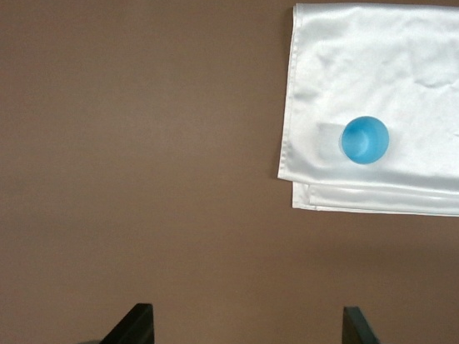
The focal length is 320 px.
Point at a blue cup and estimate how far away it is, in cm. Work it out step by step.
Location: (371, 147)
Edge pixels: (341, 140), (388, 140)
Size in the image = 388 - 341 = 47 px
Physical size ≈ 7.5 cm
Distance = focal length × physical size / size in the image = 320 × 7.5 / 47 = 51.1 cm
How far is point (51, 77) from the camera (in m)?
0.594
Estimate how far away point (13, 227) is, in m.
0.632
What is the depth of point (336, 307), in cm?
62.7
